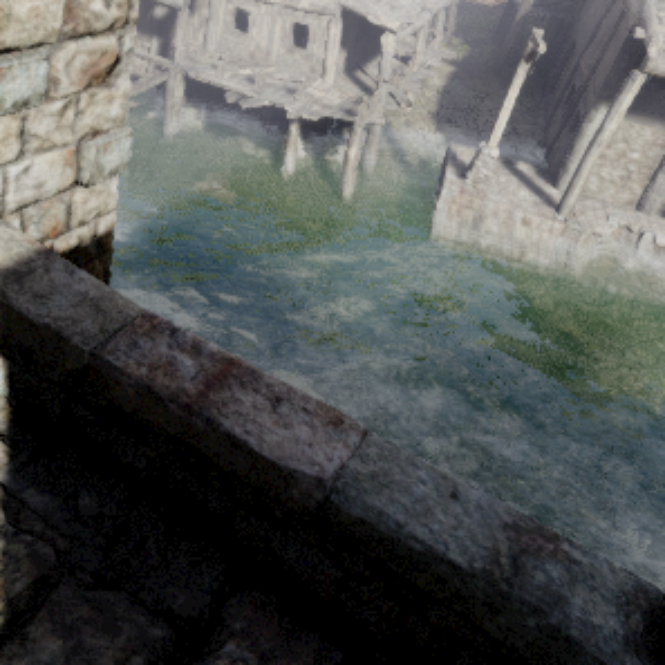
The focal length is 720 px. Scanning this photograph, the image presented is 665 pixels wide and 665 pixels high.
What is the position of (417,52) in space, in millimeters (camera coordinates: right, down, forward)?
(3198, -11092, 28195)

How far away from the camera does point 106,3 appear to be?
3.78 meters

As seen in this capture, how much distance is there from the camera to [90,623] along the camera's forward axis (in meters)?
2.99

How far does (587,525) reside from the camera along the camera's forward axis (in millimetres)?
14605

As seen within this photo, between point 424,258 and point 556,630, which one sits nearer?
point 556,630

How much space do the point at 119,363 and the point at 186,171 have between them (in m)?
21.5

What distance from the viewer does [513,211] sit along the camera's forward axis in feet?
73.6

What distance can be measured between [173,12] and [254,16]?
3397 millimetres

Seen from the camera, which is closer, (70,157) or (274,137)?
(70,157)

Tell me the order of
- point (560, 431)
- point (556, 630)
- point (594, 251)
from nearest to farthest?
point (556, 630)
point (560, 431)
point (594, 251)

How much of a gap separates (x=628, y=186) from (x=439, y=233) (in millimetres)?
6273

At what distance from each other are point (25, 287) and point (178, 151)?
73.6 feet

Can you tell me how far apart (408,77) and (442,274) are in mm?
10099

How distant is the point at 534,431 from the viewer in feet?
54.5

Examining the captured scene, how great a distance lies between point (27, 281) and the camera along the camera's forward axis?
3388mm

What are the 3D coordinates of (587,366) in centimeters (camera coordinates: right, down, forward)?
(613, 71, 1930)

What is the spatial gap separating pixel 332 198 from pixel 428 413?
32.9 feet

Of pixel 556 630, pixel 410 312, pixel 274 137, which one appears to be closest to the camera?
pixel 556 630

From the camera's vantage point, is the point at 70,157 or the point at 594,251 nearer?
the point at 70,157

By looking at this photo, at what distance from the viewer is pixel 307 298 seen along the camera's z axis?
62.0ft

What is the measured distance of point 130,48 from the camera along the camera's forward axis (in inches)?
165

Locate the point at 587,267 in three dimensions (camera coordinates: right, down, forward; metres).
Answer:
(7.49, -2.11, 23.21)

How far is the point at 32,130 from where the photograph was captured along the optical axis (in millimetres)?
3759
